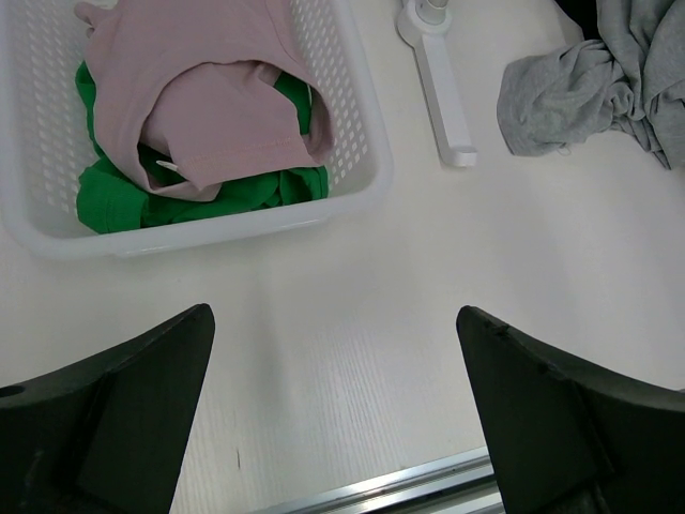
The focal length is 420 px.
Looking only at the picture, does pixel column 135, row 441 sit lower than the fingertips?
yes
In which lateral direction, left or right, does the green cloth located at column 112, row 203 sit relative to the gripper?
left
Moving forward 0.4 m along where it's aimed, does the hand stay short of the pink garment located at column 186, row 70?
no
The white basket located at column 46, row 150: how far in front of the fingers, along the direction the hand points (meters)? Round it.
0.17
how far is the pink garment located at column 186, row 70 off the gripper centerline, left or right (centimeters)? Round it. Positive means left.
12
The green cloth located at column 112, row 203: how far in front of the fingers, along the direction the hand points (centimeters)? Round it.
14
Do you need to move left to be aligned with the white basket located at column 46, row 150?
yes
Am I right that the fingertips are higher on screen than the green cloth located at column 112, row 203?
no
